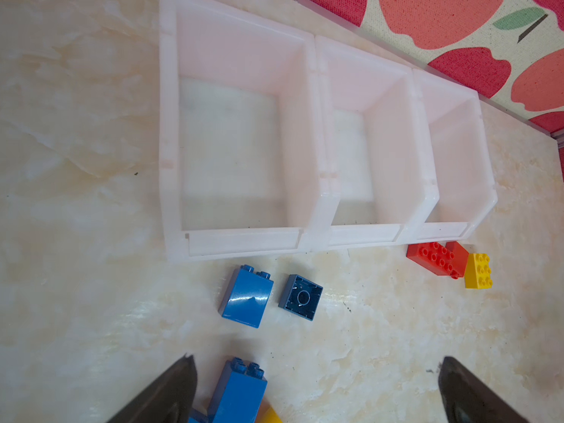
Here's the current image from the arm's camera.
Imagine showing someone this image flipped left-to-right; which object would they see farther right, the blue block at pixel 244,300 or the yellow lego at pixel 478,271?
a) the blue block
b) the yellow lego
a) the blue block
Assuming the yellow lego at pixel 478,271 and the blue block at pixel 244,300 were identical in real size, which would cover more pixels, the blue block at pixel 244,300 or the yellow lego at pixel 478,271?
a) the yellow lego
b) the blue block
b) the blue block
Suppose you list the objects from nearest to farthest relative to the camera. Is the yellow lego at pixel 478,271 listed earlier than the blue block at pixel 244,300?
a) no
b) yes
a) no
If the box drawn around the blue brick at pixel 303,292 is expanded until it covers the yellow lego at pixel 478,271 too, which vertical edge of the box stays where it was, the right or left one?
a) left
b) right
a) left
